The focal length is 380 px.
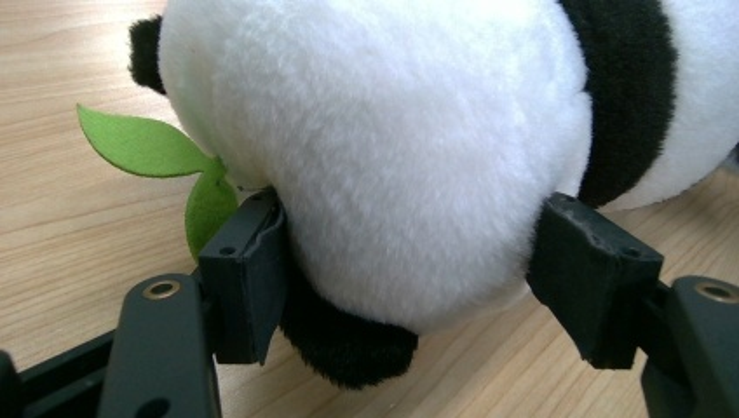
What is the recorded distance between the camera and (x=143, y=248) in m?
0.138

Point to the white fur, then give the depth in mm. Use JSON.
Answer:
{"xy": [393, 148], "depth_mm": 88}

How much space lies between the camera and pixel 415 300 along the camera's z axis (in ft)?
0.324

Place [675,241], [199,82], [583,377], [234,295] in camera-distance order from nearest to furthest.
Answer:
[234,295] → [199,82] → [583,377] → [675,241]

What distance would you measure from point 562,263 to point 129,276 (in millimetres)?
135

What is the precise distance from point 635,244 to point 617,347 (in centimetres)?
2.0

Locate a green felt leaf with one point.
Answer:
(140, 145)

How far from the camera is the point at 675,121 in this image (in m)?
0.109

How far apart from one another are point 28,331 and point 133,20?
192mm

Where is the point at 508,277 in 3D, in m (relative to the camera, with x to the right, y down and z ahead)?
(0.034, 0.017, 0.091)

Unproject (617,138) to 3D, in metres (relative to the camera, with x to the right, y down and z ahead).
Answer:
(0.074, -0.021, 0.111)

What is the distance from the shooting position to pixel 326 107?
88 mm

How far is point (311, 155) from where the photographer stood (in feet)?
0.301

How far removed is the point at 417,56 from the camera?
0.087m

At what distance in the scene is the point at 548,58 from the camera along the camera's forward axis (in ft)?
0.314

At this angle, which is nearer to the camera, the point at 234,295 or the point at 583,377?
the point at 234,295

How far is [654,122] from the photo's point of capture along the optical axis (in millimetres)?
108

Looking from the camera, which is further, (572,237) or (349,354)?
(349,354)

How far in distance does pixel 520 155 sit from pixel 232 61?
0.076m
